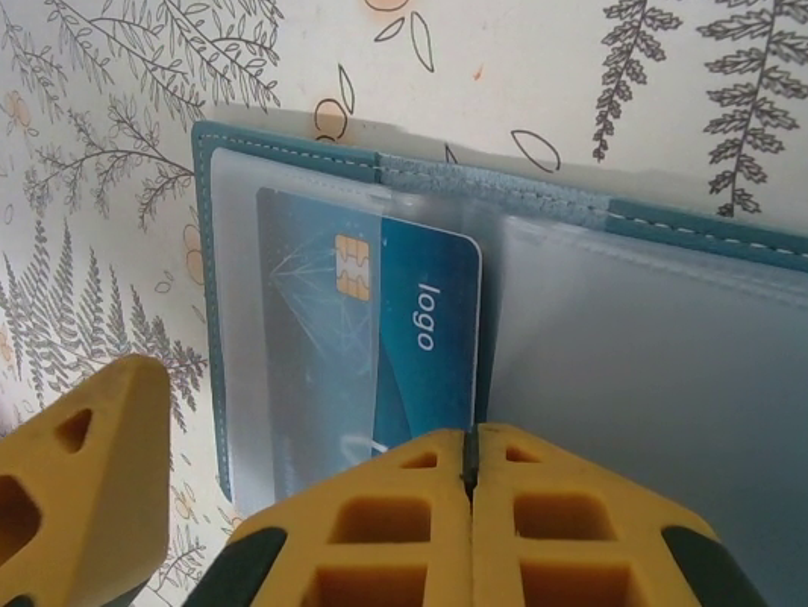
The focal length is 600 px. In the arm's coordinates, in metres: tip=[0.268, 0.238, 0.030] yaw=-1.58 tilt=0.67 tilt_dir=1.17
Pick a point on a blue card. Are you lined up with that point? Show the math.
Blue card: pixel (422, 319)
Going straight down, the gripper lands at: (512, 428)
Error right in the picture: about -0.016 m
Error up in the picture: about 0.018 m
Picture right, in the arm's axes = (cos(yaw), sin(yaw)) = (cos(-1.58), sin(-1.58)) = (-0.009, -1.000)
Picture up, in the arm's axes = (-sin(yaw), cos(yaw)) = (1.000, -0.009)
Move = error right * picture right + error up * picture up = -0.016 * (-0.009, -1.000) + 0.018 * (1.000, -0.009) = (0.018, 0.016) m
Target = tip + move = (0.268, 0.238) + (0.018, 0.016) = (0.286, 0.254) m
Length of the move = sqrt(0.018^2 + 0.016^2) = 0.024 m
Lined up (within 0.02 m)? 0.024 >= 0.02, so no
